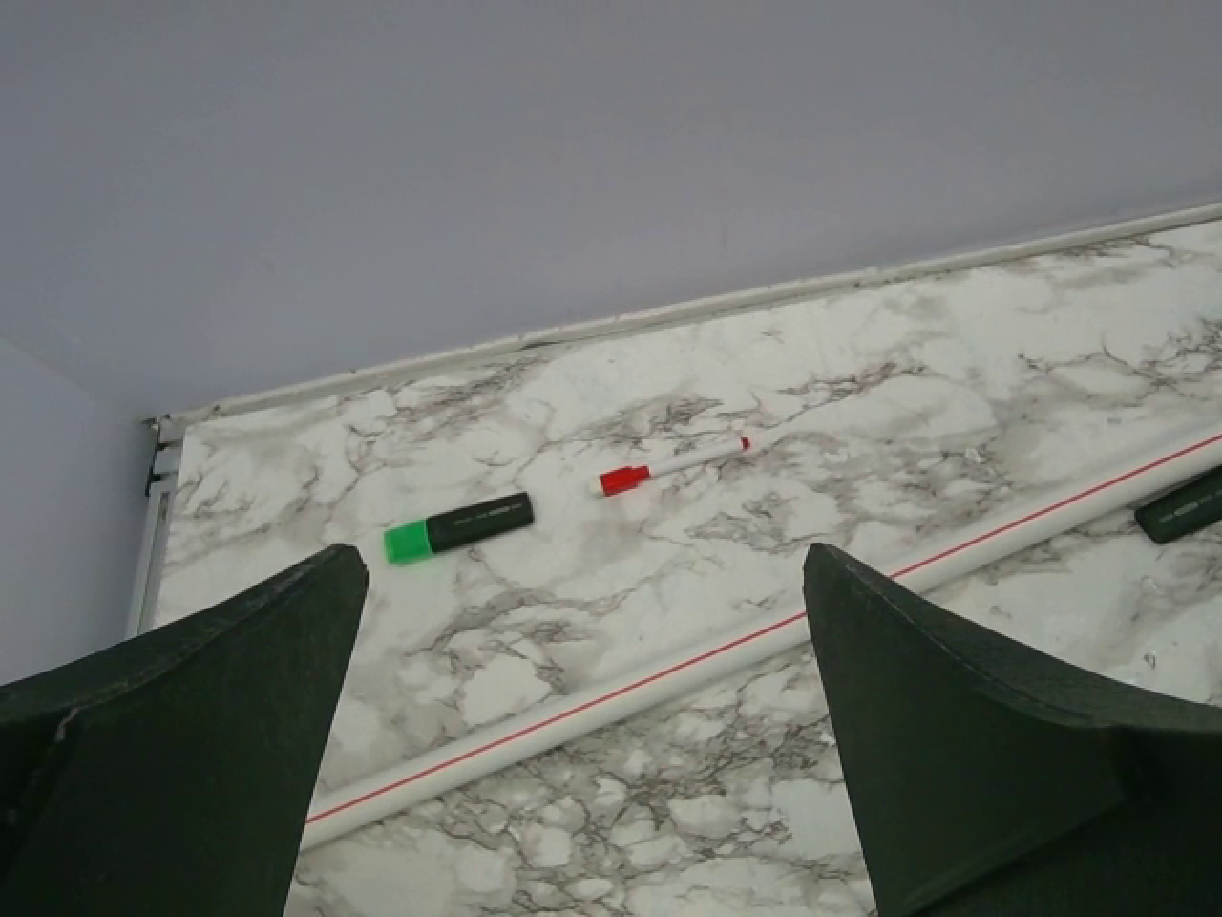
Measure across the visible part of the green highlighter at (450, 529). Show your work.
Actual size ≈ 10.4 cm
Edge pixels: (386, 550), (530, 504)
Size in pixels = sqrt((530 - 386)^2 + (550 - 504)^2) = 151 px
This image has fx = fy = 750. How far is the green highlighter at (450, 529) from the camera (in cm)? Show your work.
Distance from the camera = focal length * actual size / size in pixels = 750 * 10.4 / 151 = 51.7 cm
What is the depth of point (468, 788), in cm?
45.5
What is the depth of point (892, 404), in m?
0.508
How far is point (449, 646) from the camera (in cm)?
49.5
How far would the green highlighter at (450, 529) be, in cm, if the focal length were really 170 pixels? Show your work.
Distance from the camera = focal length * actual size / size in pixels = 170 * 10.4 / 151 = 11.7 cm
